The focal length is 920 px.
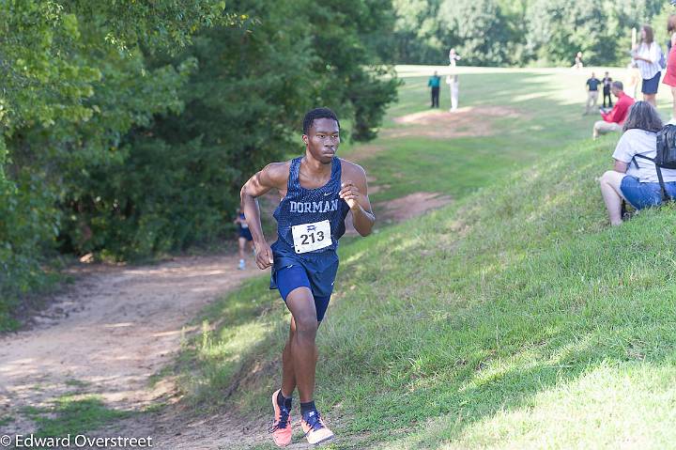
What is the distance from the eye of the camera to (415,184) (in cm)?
3036

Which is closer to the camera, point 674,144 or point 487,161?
point 674,144

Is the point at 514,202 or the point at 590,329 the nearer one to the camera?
the point at 590,329

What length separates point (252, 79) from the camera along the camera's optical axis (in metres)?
23.0

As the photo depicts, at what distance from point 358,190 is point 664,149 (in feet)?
12.6

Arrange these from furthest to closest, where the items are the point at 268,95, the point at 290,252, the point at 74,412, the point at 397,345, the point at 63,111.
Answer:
the point at 268,95 > the point at 63,111 > the point at 74,412 > the point at 397,345 > the point at 290,252

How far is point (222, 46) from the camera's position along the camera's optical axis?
75.5ft

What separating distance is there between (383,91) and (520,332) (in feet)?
80.7

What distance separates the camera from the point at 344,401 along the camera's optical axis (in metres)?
7.79

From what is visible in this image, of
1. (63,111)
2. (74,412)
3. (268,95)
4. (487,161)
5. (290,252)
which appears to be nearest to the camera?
(290,252)

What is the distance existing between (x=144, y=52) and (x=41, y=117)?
1014cm

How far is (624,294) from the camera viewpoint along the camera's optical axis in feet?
24.2

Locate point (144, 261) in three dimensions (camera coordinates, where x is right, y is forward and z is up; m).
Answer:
(-4.91, 23.31, -0.93)

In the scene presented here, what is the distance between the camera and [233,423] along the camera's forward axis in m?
8.86

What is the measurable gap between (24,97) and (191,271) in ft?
37.8

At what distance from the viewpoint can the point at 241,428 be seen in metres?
8.38

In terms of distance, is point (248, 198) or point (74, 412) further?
point (74, 412)

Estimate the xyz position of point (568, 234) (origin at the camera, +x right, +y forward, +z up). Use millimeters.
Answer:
(2486, 9930, -101)

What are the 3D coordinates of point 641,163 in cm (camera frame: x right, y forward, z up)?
(303, 919, 61)

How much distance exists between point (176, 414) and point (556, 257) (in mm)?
4517

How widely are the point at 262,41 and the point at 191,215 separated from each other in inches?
192

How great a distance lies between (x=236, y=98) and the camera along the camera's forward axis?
23.2 metres

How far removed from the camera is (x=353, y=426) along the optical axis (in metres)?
6.86
